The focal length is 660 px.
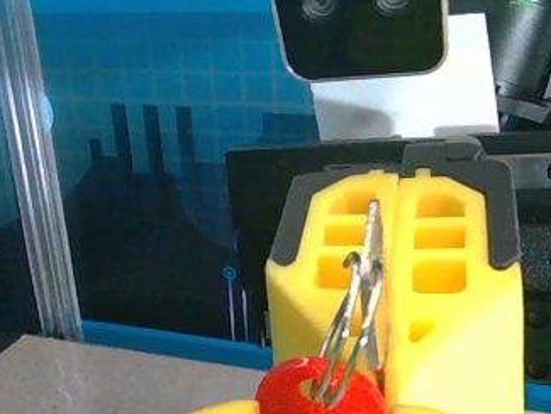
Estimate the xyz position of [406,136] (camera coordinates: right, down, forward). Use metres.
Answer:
(0.037, -0.020, 0.185)

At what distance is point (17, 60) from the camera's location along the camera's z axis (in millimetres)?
799

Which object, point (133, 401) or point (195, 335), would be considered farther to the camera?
point (195, 335)

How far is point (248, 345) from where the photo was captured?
0.854 metres

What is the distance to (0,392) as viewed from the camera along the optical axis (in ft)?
2.522

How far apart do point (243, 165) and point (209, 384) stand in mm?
622

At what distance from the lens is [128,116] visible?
31.58 inches

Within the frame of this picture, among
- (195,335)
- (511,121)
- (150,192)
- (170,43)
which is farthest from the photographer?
(195,335)

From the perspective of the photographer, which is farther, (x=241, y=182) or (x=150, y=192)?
(x=150, y=192)

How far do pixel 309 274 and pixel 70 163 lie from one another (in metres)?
0.778

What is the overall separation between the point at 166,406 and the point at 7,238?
0.998ft

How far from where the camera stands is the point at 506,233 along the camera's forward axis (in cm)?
12.8

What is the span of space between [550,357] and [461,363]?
0.076 m

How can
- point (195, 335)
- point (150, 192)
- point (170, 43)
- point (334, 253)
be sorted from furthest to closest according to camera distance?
point (195, 335), point (150, 192), point (170, 43), point (334, 253)

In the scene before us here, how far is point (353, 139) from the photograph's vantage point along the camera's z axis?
0.179 m

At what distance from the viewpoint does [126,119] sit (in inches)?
31.69

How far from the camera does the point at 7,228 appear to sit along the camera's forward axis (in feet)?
2.772

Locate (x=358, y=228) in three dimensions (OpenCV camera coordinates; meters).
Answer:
(0.018, 0.004, 0.139)

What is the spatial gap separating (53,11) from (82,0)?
0.140 feet

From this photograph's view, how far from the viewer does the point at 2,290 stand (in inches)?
33.33

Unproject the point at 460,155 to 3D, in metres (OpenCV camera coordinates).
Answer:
(0.044, -0.012, 0.155)

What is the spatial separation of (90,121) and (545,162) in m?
0.723
